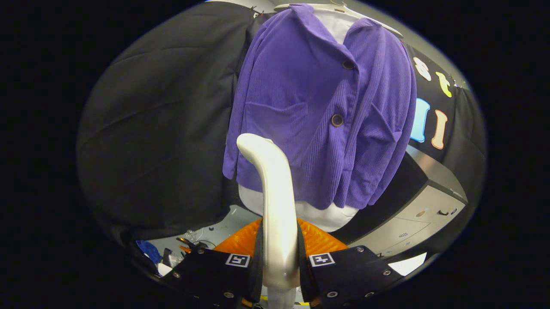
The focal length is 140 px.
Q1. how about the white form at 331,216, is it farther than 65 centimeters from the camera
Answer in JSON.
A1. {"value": false}

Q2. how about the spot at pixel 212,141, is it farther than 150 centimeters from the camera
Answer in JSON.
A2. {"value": false}

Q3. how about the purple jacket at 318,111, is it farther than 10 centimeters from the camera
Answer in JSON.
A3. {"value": true}

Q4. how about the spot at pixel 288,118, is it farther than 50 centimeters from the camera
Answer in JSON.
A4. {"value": false}

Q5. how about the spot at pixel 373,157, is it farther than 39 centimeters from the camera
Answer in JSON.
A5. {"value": false}

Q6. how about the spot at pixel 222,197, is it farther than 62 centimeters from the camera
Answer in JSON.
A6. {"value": true}

